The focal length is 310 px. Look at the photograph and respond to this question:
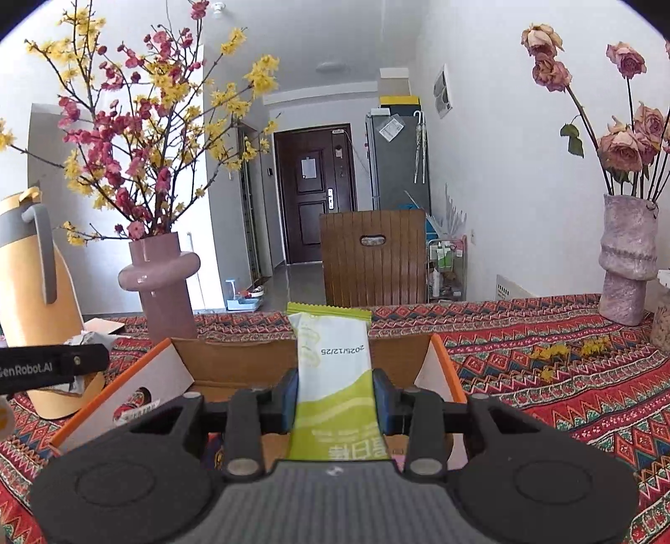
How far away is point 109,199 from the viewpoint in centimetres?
35.1

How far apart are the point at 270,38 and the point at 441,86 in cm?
181.1

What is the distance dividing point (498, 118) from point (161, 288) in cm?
145.4

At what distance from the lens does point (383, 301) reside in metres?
1.147

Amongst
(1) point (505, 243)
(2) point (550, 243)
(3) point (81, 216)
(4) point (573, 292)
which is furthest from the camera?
(3) point (81, 216)

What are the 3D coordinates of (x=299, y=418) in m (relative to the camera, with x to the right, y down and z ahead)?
(-0.013, 0.042, 0.107)

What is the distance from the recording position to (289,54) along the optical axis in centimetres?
258.8

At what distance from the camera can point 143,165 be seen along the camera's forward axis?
1.071ft

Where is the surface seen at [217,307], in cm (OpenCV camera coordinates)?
(-113.7, 5.6, 284.8)

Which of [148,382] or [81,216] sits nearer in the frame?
[148,382]

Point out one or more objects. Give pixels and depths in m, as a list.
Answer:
- green-and-white snack packet (332, 359): 0.133 m
- patterned tablecloth (565, 376): 0.302 m

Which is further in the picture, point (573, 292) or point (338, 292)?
point (338, 292)

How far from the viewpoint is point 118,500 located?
0.119 feet

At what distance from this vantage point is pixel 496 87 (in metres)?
1.011

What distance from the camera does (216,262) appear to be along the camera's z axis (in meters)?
2.685

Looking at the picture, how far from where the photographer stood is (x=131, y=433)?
5.9 cm

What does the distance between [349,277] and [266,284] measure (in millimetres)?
2794

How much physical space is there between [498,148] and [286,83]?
11.380ft
